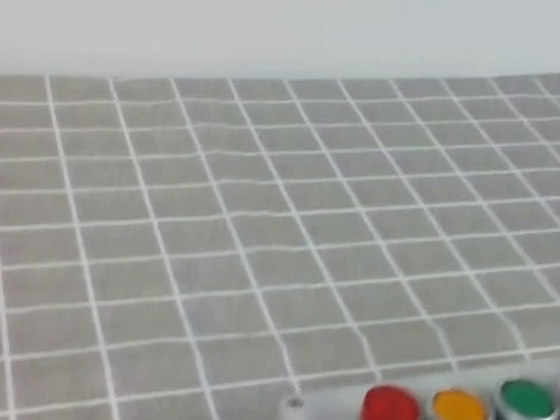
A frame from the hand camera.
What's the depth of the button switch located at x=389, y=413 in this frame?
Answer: Close to 36.8 centimetres.
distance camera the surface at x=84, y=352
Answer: It's roughly 50.0 centimetres from the lens.
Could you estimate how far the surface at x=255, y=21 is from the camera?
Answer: 76.2 centimetres from the camera.
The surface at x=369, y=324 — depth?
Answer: About 54.2 centimetres from the camera.
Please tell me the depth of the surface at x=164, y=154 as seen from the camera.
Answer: 67.4 centimetres, roughly.
